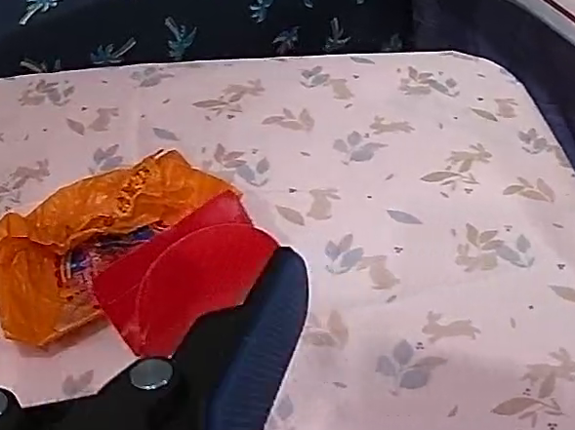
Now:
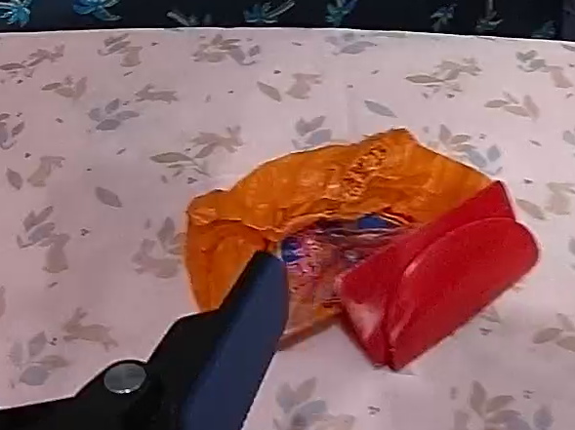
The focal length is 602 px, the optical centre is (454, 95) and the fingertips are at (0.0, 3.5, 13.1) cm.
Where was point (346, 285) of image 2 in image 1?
[103, 289]
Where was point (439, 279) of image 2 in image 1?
[171, 282]
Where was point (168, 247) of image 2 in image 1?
out of view
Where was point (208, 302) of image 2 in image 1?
[4, 308]
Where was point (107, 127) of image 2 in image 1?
out of view
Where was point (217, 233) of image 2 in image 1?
[10, 249]
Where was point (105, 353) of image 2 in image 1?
out of view
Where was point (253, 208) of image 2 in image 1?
[45, 227]
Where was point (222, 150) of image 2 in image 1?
[32, 181]
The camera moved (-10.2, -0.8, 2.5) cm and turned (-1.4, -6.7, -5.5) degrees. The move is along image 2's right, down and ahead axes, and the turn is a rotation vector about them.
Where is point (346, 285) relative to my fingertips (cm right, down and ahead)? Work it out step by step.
Match in image 1: (103, 289)
Lens distortion: too large to triangulate
Estimated depth ≈ 22.8 cm
Right of the camera ≈ -4.3 cm
Down from the camera ≈ 7.6 cm
Offset = (right, down, depth) − fingertips = (-4.3, 7.6, 22.8) − (0.0, 3.5, 13.1) = (-4.3, 4.1, 9.7) cm
Is that point where the fingertips would close? no
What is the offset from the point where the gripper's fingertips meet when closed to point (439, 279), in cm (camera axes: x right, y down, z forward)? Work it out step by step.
Match in image 1: (171, 282)
Lens distortion: too large to triangulate
Estimated depth ≈ 24.5 cm
Right of the camera ≈ -0.6 cm
Down from the camera ≈ 7.8 cm
Offset = (right, down, depth) − fingertips = (-0.6, 7.8, 24.5) − (0.0, 3.5, 13.1) = (-0.6, 4.3, 11.4) cm
Is that point where the fingertips would close? no
